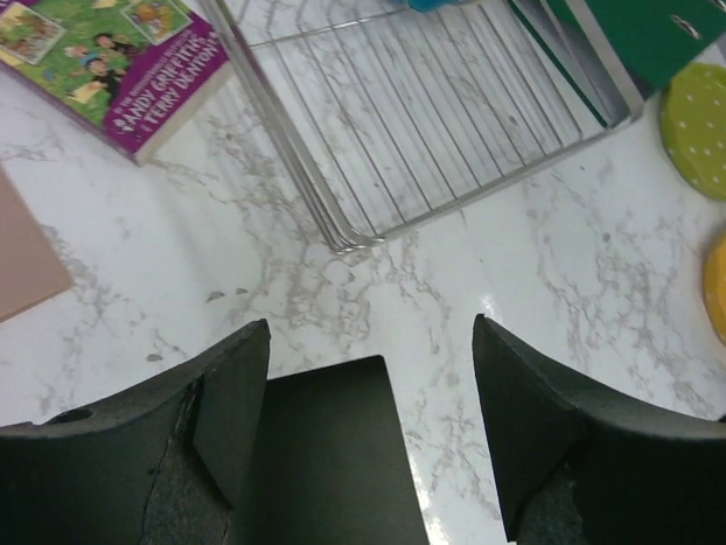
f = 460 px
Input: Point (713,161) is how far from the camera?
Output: 56.0 centimeters.
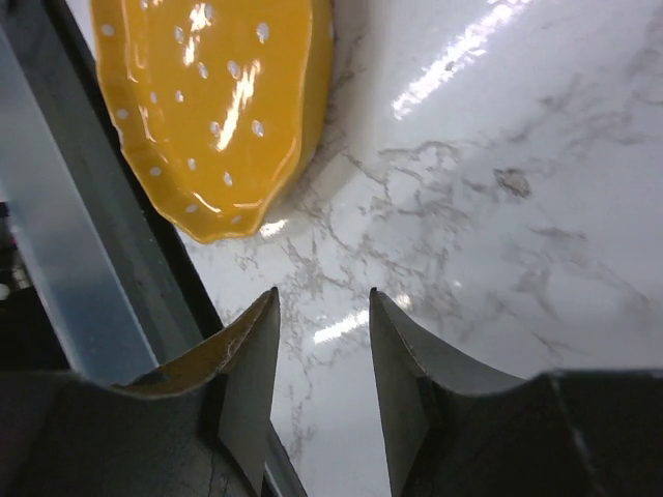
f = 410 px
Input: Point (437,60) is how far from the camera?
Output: 13.5 centimeters.
